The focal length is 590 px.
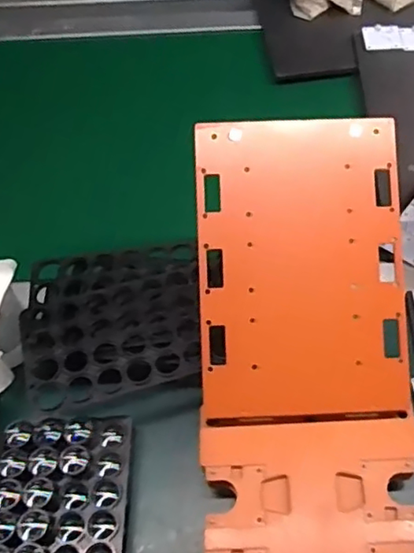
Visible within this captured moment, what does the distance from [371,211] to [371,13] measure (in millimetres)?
451

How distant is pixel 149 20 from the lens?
0.859 metres

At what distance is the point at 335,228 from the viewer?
0.462m

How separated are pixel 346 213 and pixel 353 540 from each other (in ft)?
0.810

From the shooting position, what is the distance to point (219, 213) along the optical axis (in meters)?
0.471

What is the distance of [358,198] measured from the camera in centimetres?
46.5

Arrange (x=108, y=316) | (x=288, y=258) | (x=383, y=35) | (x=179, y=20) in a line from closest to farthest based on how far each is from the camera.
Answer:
(x=288, y=258) → (x=108, y=316) → (x=383, y=35) → (x=179, y=20)

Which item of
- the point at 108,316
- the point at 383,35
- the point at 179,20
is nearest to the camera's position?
the point at 108,316

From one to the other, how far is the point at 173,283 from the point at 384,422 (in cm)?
21.1

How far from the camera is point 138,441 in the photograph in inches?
19.83

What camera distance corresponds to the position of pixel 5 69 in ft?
2.906

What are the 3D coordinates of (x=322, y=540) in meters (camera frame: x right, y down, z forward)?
(0.082, 0.189, 0.405)

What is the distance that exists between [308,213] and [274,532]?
0.798 feet

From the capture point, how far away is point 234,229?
46.9cm

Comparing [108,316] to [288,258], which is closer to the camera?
[288,258]

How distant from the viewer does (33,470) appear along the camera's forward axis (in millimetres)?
460

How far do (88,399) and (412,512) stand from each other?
0.259m

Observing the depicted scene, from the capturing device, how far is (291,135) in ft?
1.562

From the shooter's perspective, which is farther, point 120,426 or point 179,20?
point 179,20

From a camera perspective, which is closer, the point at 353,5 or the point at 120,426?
the point at 120,426

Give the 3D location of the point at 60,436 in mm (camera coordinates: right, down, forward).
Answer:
(-112, 125, 469)

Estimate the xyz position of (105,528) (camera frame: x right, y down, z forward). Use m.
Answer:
(-0.075, 0.190, 0.445)

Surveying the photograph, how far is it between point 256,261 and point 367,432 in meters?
0.159
